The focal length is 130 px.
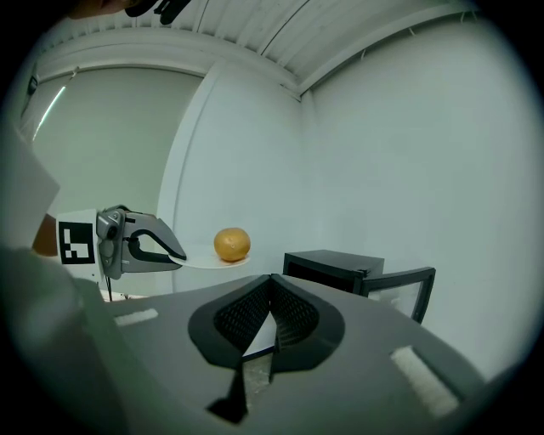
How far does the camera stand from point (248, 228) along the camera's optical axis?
799 millimetres

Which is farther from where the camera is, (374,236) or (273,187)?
(273,187)

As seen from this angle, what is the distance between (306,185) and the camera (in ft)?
3.383

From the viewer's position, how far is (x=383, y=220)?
582mm

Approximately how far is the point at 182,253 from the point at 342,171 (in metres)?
0.977

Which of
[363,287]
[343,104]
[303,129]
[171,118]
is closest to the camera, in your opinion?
[363,287]

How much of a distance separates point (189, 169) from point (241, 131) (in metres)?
0.454

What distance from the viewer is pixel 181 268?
58.6 centimetres

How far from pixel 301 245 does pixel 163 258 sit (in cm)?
95.8

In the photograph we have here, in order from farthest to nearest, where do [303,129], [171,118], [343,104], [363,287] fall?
[303,129] → [343,104] → [171,118] → [363,287]

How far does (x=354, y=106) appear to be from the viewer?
72.6 centimetres

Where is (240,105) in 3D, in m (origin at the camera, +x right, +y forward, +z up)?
(-0.253, 0.797, 0.844)

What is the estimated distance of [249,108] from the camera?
0.836 meters

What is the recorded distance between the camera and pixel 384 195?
0.589 meters

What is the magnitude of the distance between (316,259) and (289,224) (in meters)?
0.465

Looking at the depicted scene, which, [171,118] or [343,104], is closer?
[171,118]

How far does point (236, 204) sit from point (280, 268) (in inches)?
21.63

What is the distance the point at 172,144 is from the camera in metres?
0.567

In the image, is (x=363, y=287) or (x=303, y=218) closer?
(x=363, y=287)

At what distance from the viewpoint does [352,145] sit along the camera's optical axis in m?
0.763

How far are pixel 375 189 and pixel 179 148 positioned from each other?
1163mm

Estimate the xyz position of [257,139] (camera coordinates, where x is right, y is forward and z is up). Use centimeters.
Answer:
(-11.6, 86.1, 55.4)

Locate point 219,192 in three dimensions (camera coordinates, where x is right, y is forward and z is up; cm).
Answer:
(-31.4, 71.9, 13.4)
